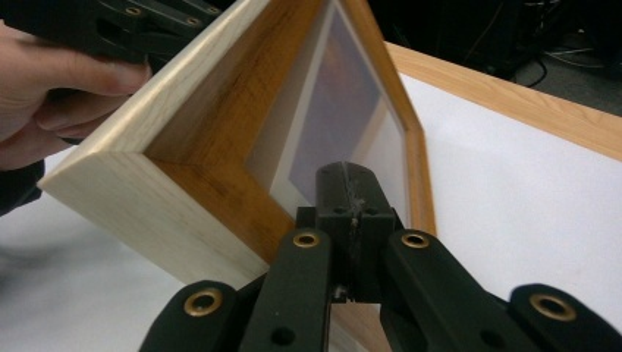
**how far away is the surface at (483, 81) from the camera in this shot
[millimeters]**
424

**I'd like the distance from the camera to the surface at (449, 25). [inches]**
51.6

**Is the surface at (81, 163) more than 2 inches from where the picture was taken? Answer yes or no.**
yes

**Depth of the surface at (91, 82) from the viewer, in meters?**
0.141

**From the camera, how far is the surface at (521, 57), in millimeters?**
1408

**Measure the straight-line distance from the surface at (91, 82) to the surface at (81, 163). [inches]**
4.0

